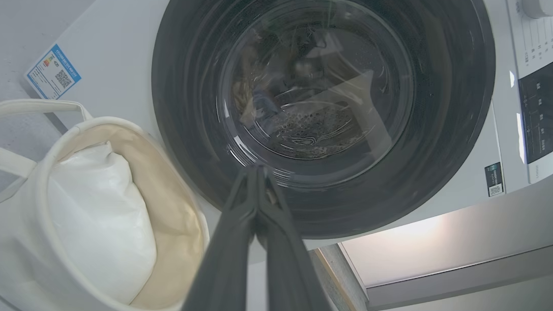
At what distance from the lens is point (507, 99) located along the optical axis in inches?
14.97

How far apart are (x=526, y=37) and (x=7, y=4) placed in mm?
974

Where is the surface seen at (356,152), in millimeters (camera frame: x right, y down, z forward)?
(146, -6, 468)

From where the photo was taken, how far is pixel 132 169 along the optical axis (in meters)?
0.482

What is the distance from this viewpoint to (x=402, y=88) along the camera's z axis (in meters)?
0.396

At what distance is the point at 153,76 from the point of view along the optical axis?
375 mm

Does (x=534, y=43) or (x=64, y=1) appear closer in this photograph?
(x=534, y=43)

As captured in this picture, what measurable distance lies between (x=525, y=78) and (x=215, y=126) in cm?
48.3

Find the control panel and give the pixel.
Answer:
(545, 106)

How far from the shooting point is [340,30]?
0.373m

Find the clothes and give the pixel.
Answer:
[252, 100]

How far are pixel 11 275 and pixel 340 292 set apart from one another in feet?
6.029

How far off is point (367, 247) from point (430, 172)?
170.1 centimetres

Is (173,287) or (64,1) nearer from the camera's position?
(173,287)

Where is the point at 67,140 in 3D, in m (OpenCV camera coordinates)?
(-0.268, -0.019, 0.300)

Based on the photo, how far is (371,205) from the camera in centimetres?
44.3

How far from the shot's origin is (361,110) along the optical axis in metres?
0.437

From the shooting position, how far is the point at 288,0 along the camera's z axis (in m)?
0.349
